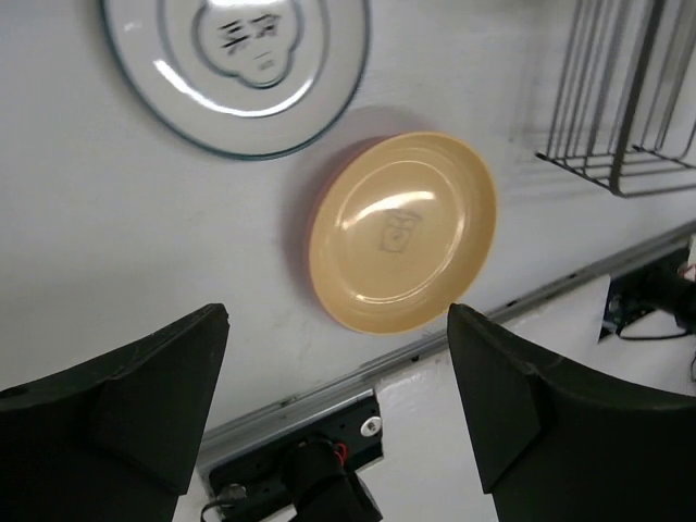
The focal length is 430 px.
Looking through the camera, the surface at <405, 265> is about 42.7 centimetres away.
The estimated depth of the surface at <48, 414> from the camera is 6.4 centimetres.
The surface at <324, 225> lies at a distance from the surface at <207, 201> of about 9.5 centimetres.
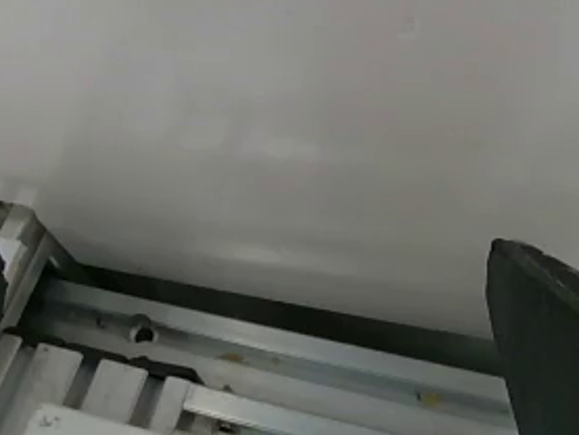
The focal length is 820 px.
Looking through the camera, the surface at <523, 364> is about 13.2 centimetres away.
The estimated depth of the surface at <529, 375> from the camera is 12.8 centimetres.
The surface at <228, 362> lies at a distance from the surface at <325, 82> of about 16.5 centimetres.
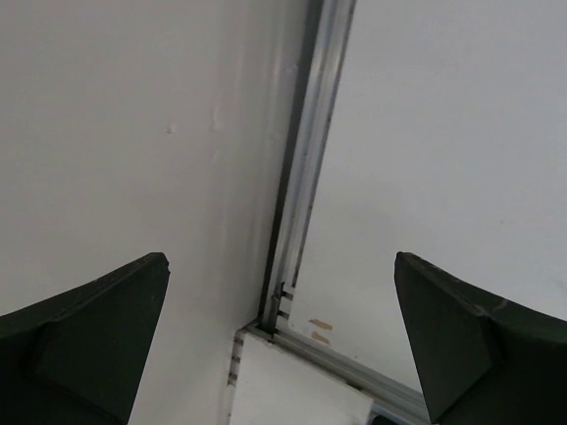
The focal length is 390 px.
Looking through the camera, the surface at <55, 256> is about 28.7 centimetres away.
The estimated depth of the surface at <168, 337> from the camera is 42.4 centimetres.
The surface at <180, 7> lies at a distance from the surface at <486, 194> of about 32.4 centimetres.
